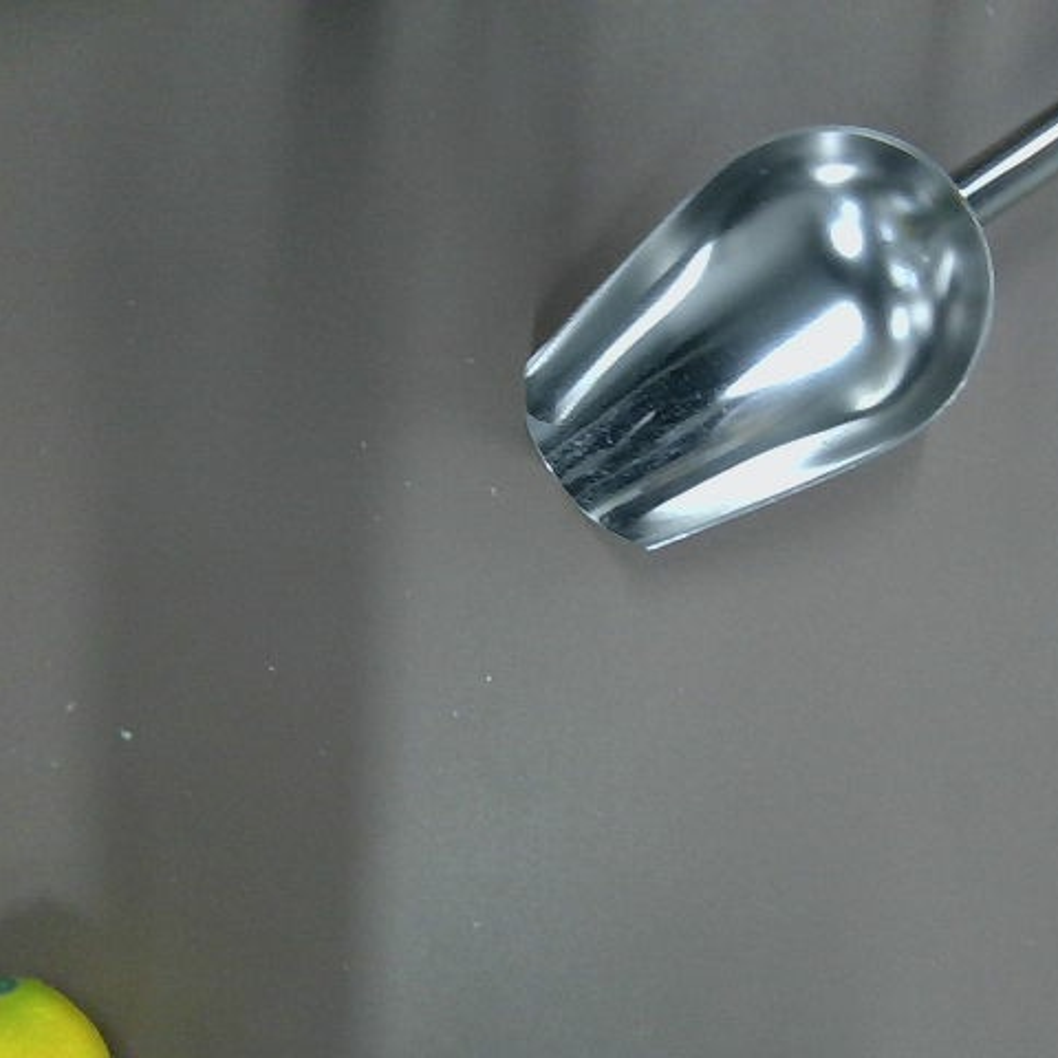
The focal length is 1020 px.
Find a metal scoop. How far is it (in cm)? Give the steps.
Location: (792, 325)
Endpoints: (811, 129), (983, 339)
Size in the image = √((983 − 811)² + (339 − 129)²) = 271 px
Actual size ≈ 7.9 cm
Distance = focal length × actual size ÷ size in the image = 1020 × 7.9 ÷ 271 = 29.7 cm
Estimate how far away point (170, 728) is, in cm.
33.5
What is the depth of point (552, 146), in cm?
32.7
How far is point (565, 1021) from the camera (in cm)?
35.9
